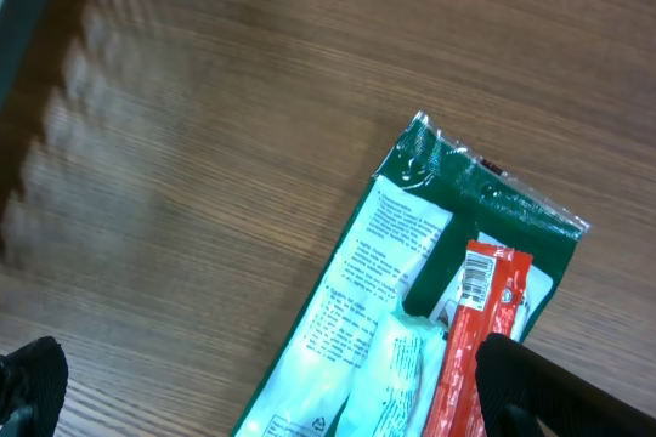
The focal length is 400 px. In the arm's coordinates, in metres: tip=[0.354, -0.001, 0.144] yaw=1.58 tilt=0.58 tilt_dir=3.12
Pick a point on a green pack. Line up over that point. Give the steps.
Green pack: pixel (442, 200)
Where the gripper would land: (264, 302)
Error right in the image ≈ 0.113 m
Error up in the image ≈ 0.065 m
Image right, in the arm's axes = (cos(yaw), sin(yaw)) = (cos(1.58), sin(1.58)) = (-0.009, 1.000)
Image up, in the arm's axes = (-sin(yaw), cos(yaw)) = (-1.000, -0.009)
Move = error right · image right + error up · image up = 0.113 · (-0.009, 1.000) + 0.065 · (-1.000, -0.009) = (-0.066, 0.112) m
Goal = tip + move = (0.354, -0.001) + (-0.066, 0.112) = (0.288, 0.111) m
Length of the move = √((-0.066)² + 0.112²) = 0.130 m
Already lined up (within 0.02 m)? 0.130 ≥ 0.02, so no
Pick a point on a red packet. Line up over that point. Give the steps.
Red packet: pixel (493, 279)
Where the gripper would land: (264, 302)
Error right in the image ≈ 0.127 m
Error up in the image ≈ 0.016 m
Image right, in the arm's axes = (cos(yaw), sin(yaw)) = (cos(1.58), sin(1.58)) = (-0.009, 1.000)
Image up, in the arm's axes = (-sin(yaw), cos(yaw)) = (-1.000, -0.009)
Move = error right · image right + error up · image up = 0.127 · (-0.009, 1.000) + 0.016 · (-1.000, -0.009) = (-0.017, 0.127) m
Goal = tip + move = (0.354, -0.001) + (-0.017, 0.127) = (0.337, 0.126) m
Length of the move = √((-0.017)² + 0.127²) = 0.128 m
Already lined up (within 0.02 m)? 0.128 ≥ 0.02, so no
